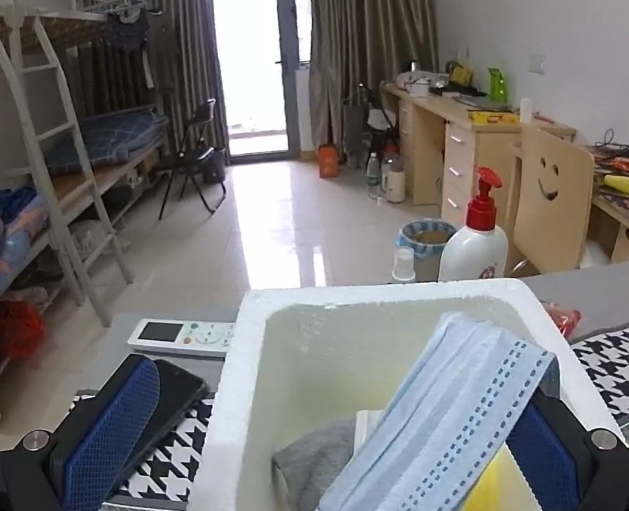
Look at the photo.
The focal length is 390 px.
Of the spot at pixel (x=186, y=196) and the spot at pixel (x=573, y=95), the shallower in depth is the spot at pixel (x=573, y=95).
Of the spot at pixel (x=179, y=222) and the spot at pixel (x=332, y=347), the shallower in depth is the spot at pixel (x=332, y=347).
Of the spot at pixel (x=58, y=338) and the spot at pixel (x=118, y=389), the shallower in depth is the spot at pixel (x=118, y=389).
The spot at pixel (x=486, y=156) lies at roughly 1.54m from the camera.
